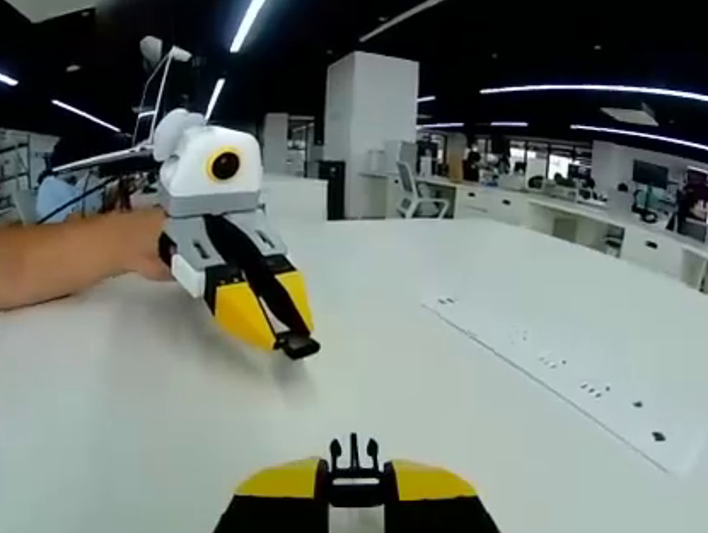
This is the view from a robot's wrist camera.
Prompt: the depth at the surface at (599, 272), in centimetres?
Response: 50.1 centimetres

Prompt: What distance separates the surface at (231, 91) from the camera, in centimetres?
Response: 520.5 centimetres

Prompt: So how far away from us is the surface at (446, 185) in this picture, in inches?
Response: 123.5 inches

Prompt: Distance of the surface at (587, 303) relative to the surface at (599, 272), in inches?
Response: 7.9 inches

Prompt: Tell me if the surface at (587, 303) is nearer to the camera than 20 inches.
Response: yep

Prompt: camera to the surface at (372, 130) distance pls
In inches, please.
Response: 184.1 inches

